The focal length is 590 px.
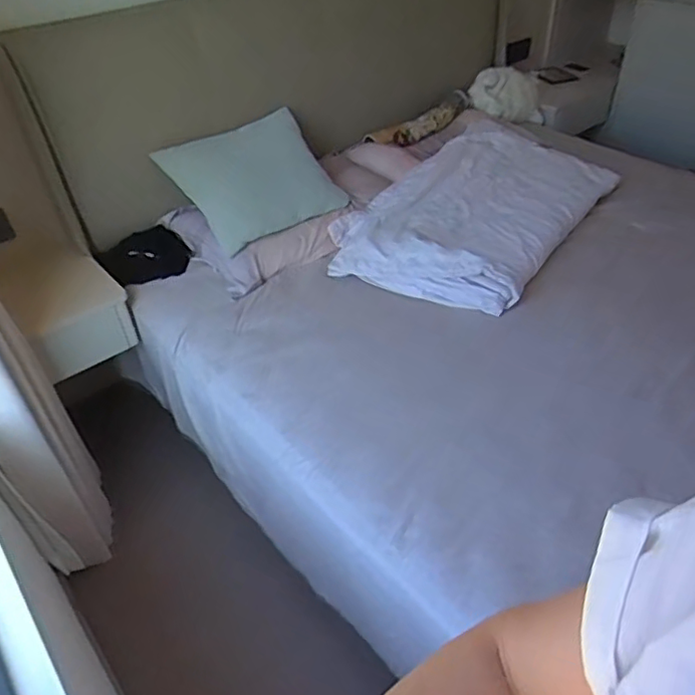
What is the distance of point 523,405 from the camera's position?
4.151ft

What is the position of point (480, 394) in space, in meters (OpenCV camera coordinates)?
(0.289, 0.101, 1.280)

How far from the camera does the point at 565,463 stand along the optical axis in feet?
3.733

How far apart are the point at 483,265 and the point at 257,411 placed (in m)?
0.672

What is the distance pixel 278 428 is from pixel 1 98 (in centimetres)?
110.5

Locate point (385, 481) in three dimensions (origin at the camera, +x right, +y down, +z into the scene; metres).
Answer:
(0.072, 0.255, 1.124)

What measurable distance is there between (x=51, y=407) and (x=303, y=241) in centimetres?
77.9

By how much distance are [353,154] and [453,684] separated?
1865 millimetres

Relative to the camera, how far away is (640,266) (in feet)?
5.007

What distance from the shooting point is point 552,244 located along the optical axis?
1.627m

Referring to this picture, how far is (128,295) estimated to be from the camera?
1.543 m

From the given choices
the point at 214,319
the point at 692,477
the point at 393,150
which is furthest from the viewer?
the point at 393,150

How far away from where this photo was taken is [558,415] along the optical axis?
4.058 ft

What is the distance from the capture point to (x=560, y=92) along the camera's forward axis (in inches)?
88.06

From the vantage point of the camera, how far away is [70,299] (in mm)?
1656

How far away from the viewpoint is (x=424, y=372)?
1338mm

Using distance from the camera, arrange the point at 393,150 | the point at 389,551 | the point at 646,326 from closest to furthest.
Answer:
the point at 389,551 < the point at 646,326 < the point at 393,150

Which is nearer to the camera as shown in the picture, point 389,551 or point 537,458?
point 389,551

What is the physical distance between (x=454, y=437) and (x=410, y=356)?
250mm

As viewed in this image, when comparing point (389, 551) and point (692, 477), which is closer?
point (389, 551)

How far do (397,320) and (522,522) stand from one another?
60.9cm

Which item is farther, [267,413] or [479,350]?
[479,350]

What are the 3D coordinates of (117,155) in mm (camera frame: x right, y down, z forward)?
(-728, -607, 1862)
